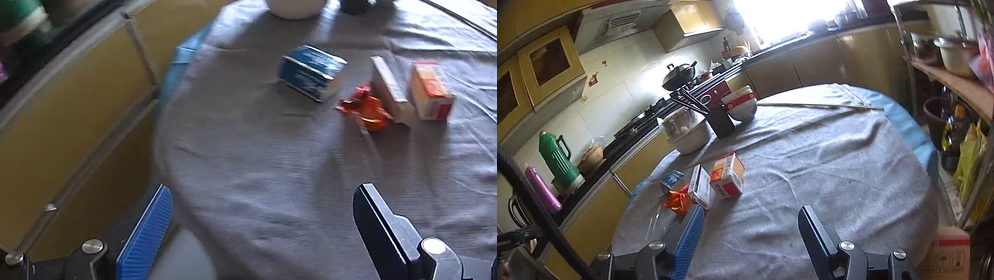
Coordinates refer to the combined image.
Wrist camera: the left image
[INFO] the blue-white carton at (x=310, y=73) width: 10 centimetres
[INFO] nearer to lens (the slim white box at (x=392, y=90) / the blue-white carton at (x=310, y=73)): the slim white box
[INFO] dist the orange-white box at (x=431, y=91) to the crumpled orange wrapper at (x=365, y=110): 10 centimetres
